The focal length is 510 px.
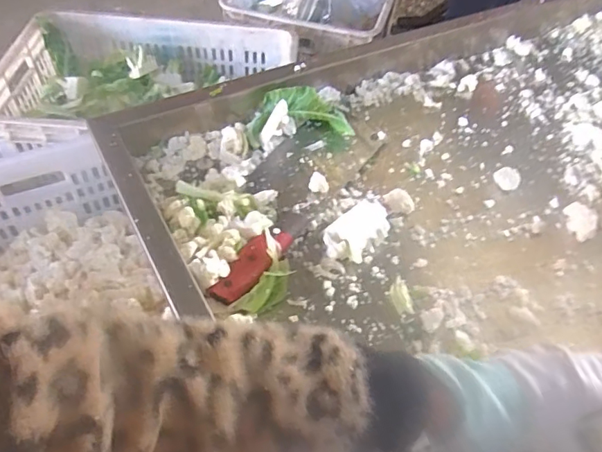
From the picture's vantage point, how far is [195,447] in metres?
0.263

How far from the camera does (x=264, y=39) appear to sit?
104.8 centimetres

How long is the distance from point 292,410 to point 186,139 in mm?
393

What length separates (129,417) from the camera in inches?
9.56

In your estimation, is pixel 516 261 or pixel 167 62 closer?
pixel 516 261

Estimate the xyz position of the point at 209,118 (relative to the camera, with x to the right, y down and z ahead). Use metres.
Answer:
(-0.109, -0.128, 0.603)

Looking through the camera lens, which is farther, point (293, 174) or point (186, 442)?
point (293, 174)

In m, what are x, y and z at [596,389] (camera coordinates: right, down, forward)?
(0.198, 0.109, 0.341)

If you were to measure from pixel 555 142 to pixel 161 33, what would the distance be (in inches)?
30.86

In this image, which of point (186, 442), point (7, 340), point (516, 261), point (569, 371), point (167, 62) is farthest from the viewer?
point (167, 62)

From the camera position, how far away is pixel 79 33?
3.377ft

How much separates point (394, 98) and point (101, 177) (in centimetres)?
49.7

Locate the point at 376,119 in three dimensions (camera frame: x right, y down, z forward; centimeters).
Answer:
(9.7, -13.6, 65.1)

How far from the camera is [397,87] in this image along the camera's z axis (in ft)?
2.244

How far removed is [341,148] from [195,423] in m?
0.401

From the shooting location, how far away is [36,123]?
2.697ft

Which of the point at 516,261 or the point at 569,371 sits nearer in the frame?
the point at 569,371

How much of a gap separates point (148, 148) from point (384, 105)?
12.10 inches

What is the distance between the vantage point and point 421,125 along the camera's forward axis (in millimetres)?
644

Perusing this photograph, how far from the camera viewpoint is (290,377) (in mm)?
293

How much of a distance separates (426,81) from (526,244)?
0.909 ft

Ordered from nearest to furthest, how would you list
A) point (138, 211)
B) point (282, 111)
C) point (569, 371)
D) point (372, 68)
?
point (569, 371) → point (138, 211) → point (282, 111) → point (372, 68)

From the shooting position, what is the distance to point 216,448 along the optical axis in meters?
0.266
